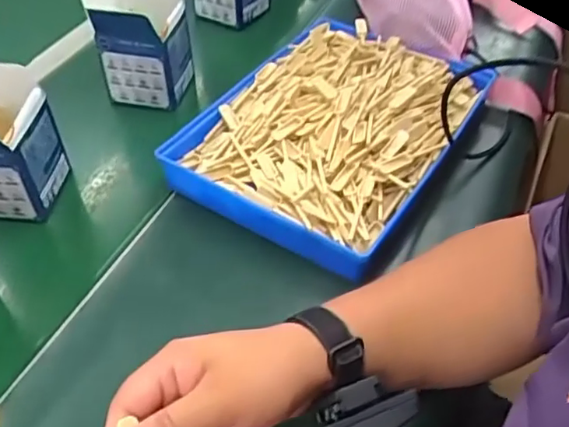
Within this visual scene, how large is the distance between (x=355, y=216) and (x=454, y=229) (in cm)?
16.8

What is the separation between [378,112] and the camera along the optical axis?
577 millimetres

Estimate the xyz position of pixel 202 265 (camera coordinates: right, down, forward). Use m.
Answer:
(-0.071, 0.046, 0.514)

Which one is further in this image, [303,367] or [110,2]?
[110,2]

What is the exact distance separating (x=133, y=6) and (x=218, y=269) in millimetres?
412

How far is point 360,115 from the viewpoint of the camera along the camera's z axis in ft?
1.87

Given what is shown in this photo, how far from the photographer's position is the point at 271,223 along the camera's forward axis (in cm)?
51.6

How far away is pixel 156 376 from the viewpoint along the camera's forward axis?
13.44 inches

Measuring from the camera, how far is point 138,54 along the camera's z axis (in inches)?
24.40

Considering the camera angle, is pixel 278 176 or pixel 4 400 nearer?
pixel 4 400

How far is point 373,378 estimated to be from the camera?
36.5cm

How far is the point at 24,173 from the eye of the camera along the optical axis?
52.1cm

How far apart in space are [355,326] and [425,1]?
505 mm

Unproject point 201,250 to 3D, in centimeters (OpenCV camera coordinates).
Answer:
(-7.3, 3.3, 52.2)

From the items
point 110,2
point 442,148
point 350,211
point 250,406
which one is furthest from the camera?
point 110,2

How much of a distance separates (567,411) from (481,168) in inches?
13.44

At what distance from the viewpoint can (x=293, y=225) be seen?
499 millimetres

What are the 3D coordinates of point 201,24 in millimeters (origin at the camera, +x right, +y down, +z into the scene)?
(-116, -263, 822)

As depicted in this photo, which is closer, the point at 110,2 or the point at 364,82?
the point at 364,82

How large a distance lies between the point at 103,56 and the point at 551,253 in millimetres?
474

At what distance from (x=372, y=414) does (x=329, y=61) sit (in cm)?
41.7

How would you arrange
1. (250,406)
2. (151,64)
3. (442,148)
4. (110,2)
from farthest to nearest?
(110,2) > (151,64) > (442,148) > (250,406)

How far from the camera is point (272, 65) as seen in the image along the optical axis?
646 mm
